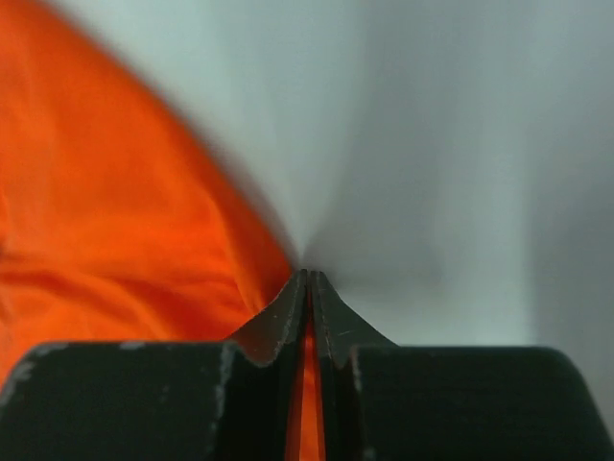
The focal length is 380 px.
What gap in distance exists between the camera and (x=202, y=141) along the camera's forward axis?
0.462 ft

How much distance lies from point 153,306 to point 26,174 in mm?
85

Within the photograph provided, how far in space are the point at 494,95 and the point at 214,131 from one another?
0.092m

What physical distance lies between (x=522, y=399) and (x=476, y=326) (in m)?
0.107

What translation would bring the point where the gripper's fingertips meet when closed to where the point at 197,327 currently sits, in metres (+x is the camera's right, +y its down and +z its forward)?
(-0.050, 0.025, 0.017)

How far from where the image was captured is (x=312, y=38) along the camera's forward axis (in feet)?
0.363

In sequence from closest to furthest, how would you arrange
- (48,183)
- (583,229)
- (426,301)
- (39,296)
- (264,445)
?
(264,445), (583,229), (426,301), (48,183), (39,296)

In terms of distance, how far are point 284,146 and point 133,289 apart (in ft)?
0.337

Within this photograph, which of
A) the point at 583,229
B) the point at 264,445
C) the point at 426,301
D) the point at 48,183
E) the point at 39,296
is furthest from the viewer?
the point at 39,296

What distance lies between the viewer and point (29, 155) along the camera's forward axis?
16.6 centimetres

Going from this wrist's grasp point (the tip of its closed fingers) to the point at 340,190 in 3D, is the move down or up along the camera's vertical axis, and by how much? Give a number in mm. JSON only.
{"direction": "up", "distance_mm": 31}

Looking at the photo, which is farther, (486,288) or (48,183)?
(48,183)

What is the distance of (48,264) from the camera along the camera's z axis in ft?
0.638

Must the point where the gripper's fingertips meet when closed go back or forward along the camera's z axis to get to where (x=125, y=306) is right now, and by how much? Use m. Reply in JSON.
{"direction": "forward", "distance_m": 0.032}

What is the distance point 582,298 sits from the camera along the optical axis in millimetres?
112

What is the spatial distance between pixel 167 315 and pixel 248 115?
9.8 centimetres

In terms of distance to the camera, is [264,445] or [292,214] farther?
[292,214]

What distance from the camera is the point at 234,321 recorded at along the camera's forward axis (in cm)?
16.2

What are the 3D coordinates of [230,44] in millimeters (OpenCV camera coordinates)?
(-26, -61, 121)

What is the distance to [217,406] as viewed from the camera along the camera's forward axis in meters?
0.031

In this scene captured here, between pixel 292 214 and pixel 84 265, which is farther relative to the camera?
pixel 84 265

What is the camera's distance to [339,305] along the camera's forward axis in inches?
4.04

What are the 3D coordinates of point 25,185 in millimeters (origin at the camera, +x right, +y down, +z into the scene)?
(-135, -22, 175)

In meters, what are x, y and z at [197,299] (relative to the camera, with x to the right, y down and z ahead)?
(-0.051, 0.029, 0.166)

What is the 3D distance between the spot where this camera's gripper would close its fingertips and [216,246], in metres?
0.039

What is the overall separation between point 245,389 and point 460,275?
103 millimetres

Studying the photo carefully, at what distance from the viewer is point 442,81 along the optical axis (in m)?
0.102
